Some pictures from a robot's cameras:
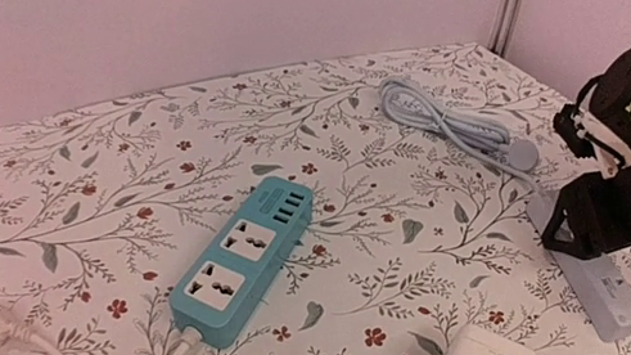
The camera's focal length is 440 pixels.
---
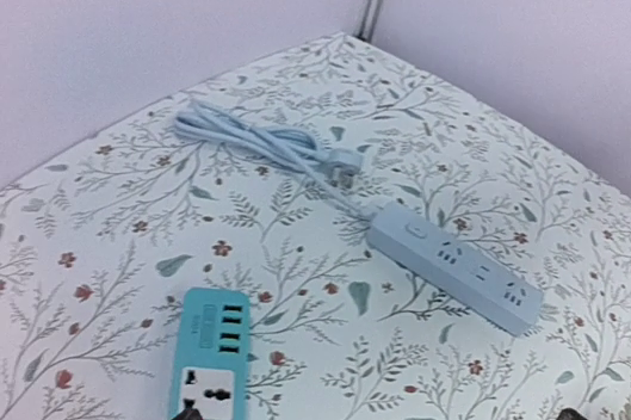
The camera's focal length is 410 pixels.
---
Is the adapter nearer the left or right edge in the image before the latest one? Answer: left
